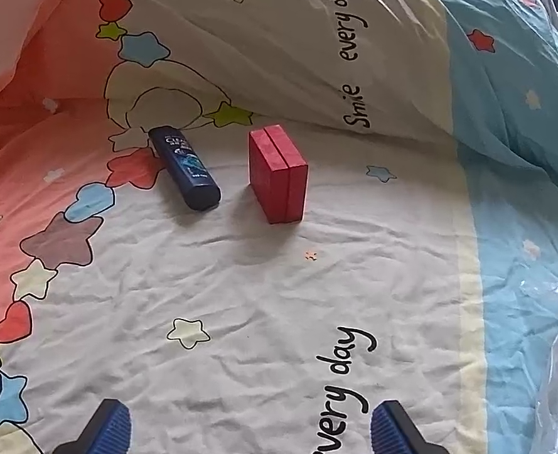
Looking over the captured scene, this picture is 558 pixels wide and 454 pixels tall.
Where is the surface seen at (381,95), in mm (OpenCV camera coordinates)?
(123, -163, 438)

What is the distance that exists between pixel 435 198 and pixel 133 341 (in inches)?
13.82

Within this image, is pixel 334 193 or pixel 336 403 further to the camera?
pixel 334 193

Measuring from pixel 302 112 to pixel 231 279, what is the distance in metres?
0.25

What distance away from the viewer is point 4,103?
1.574 ft

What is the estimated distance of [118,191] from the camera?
16.11 inches

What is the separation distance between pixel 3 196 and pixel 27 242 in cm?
11.3

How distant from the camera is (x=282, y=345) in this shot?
0.29 meters

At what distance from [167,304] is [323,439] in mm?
168

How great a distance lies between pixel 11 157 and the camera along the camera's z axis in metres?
0.45

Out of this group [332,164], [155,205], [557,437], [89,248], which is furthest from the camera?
[332,164]

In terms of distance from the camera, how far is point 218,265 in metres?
0.34

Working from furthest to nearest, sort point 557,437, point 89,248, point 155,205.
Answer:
point 155,205, point 89,248, point 557,437

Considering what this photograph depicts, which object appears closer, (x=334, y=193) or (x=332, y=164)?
(x=334, y=193)

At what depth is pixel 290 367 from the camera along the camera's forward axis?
0.916ft

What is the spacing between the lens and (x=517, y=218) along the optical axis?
41.1cm

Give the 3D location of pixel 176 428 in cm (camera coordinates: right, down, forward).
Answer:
(-7.2, 14.1, 24.0)

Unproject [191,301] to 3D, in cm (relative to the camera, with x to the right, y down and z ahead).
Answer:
(-7.3, 6.1, 31.6)

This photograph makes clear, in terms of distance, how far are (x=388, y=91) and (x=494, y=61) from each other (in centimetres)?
14.6

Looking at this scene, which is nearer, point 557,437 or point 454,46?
point 557,437

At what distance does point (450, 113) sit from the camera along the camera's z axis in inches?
17.00

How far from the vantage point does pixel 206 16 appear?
422 millimetres

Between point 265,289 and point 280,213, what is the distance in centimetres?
8.1
